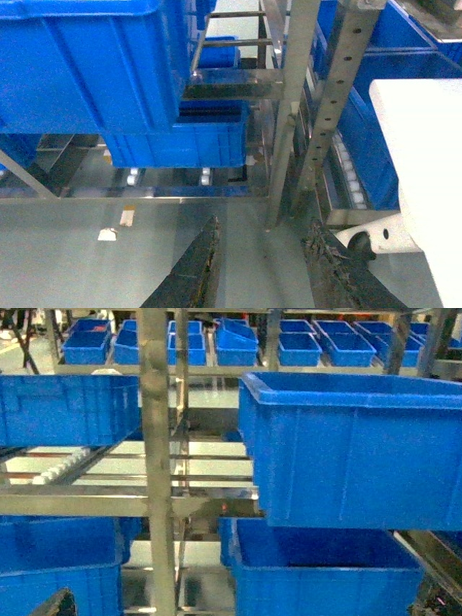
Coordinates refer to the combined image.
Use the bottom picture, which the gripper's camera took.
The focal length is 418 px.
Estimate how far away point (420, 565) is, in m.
0.949
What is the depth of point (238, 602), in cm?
98.6
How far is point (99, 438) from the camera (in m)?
0.955
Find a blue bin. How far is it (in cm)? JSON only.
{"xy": [56, 409], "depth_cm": 92.4}
